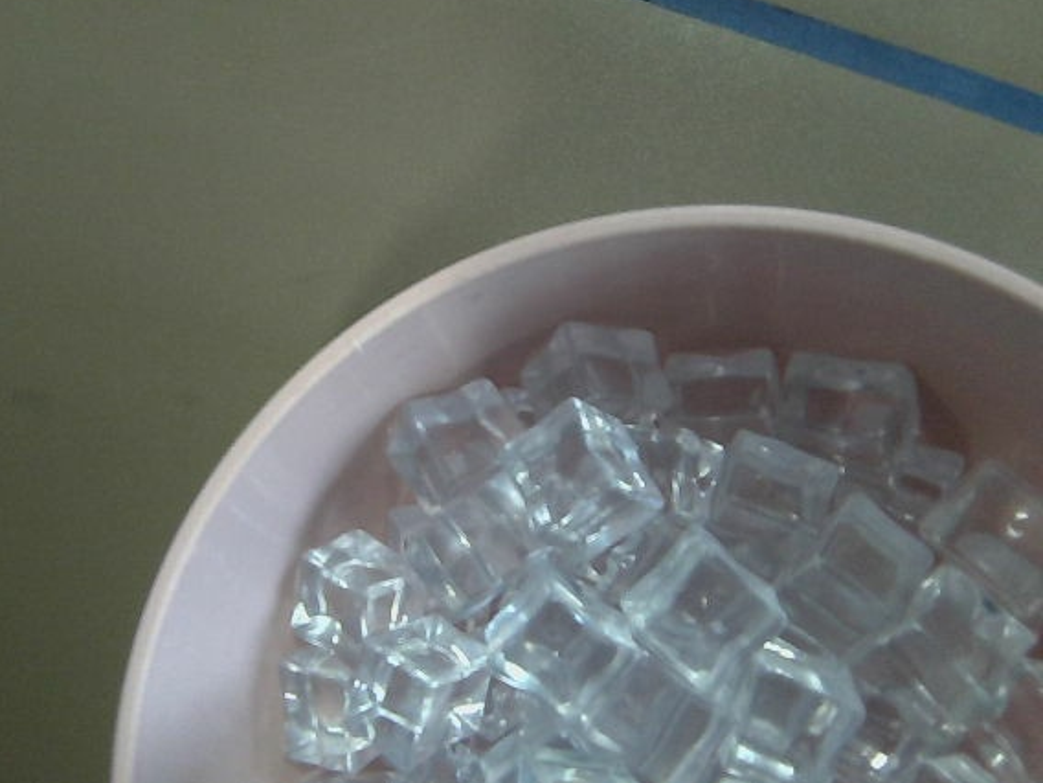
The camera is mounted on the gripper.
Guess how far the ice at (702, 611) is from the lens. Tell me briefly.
From the viewpoint of this photo, the ice at (702, 611) is 17.4cm away.

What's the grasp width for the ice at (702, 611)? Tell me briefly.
For the ice at (702, 611), the width is 2.6cm.

